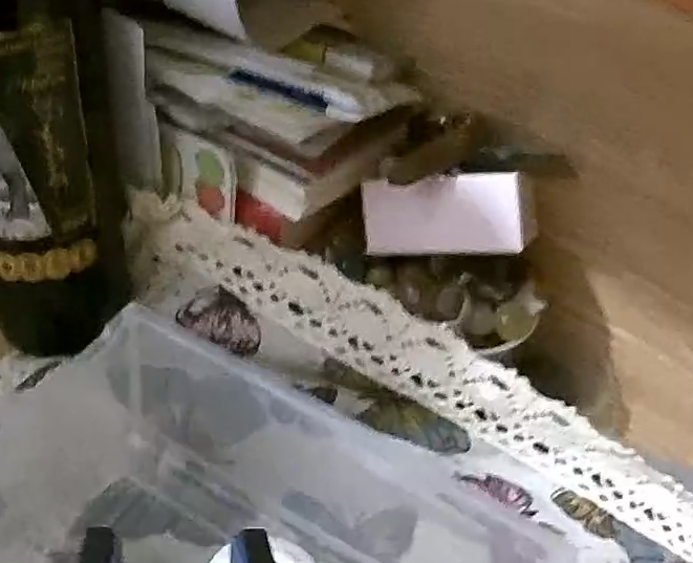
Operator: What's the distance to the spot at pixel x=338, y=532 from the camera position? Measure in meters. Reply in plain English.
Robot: The spot at pixel x=338, y=532 appears at a camera distance of 0.239 meters.
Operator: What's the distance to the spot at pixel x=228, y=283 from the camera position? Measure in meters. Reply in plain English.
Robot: The spot at pixel x=228, y=283 appears at a camera distance of 0.303 meters.
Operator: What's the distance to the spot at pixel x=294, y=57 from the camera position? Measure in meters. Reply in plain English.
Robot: The spot at pixel x=294, y=57 appears at a camera distance of 0.287 meters.
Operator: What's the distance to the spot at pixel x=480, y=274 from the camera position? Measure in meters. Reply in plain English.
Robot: The spot at pixel x=480, y=274 appears at a camera distance of 0.307 meters.
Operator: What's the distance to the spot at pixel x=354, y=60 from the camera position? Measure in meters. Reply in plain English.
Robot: The spot at pixel x=354, y=60 appears at a camera distance of 0.293 meters.
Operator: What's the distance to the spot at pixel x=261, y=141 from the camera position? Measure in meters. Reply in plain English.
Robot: The spot at pixel x=261, y=141 appears at a camera distance of 0.263 meters.
